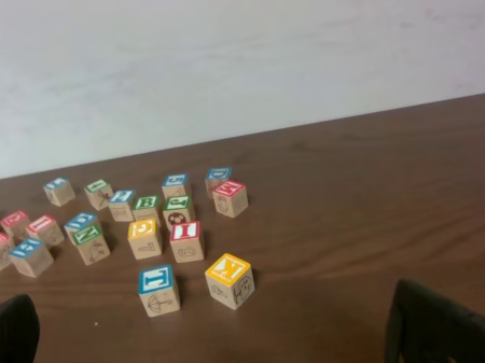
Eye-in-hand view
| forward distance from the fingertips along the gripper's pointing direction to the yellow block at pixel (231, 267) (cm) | 17.6 |
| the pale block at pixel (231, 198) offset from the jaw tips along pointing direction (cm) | 29.0 |
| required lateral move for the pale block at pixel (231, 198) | right |
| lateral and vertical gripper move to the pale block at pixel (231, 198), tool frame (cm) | right 2.8, then down 10.2 |
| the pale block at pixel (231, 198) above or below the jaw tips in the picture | above |
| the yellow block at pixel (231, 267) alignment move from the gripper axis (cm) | right 2.2, then down 11.4 |
